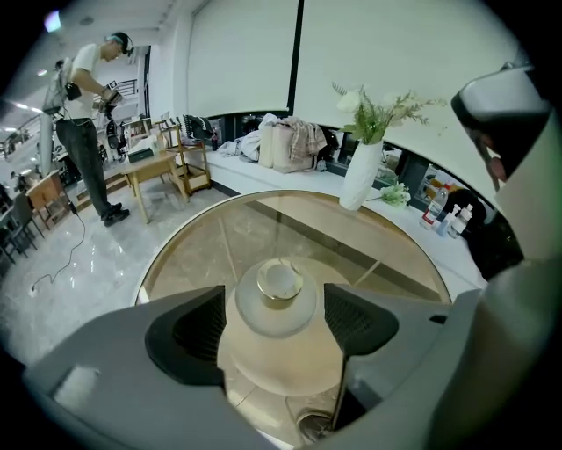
Which of pixel (203, 165) or pixel (306, 157) is the shorter distance from the camera? Pixel (306, 157)
How far is pixel (258, 122) away from pixel (324, 143) in inches? A rough figure will do. About 30 inches
I wonder if pixel (258, 122) is further away from the camera than pixel (324, 143). Yes
Is the gap between the camera and pixel (356, 189) smaller than 5 inches? No
Pixel (197, 119) is how far from the camera in inches? A rough figure will do. About 35 inches
Camera-to-pixel (195, 197) range in inches? A rough figure will do. About 48 inches
Length of the straight line joining pixel (195, 197) and pixel (356, 189) in inches? A rough figure will do. About 56 inches
